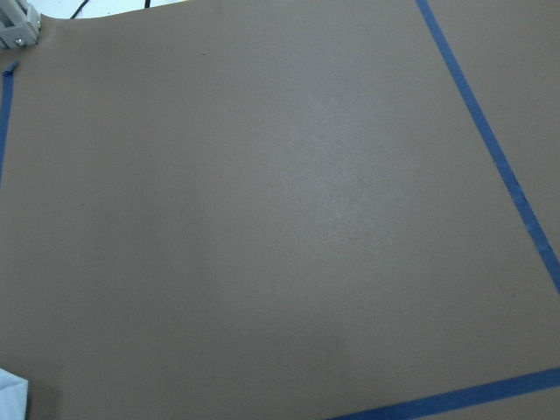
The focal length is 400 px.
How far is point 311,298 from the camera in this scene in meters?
0.27

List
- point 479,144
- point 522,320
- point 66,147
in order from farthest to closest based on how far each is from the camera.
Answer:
point 66,147 → point 479,144 → point 522,320

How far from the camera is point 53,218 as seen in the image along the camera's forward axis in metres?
0.31

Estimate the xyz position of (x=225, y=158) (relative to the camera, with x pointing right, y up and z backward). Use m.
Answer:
(-0.045, 0.040, -0.327)

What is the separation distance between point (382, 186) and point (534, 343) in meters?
0.14

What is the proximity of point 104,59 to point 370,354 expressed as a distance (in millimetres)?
349

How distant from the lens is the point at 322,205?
0.30 metres

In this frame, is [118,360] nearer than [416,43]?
Yes

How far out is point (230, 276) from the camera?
0.934ft

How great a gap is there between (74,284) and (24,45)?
25.8 cm

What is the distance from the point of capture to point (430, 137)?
0.32 meters

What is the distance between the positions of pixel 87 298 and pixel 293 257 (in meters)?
0.15

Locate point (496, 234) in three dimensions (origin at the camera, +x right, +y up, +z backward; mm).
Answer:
(152, -18, -285)

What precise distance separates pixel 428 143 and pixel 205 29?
0.24 meters

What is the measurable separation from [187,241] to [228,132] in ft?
0.33

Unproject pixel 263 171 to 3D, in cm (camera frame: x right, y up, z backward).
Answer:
(-1.4, 3.0, -32.0)

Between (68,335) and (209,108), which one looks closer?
(68,335)

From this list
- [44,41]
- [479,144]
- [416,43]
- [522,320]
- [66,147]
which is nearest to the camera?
[522,320]

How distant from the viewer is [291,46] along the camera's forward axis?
37.6 cm

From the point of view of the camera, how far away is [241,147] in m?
0.33

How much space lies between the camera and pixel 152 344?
0.879 feet

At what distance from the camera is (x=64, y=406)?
0.25 meters

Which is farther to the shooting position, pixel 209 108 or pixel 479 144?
pixel 209 108
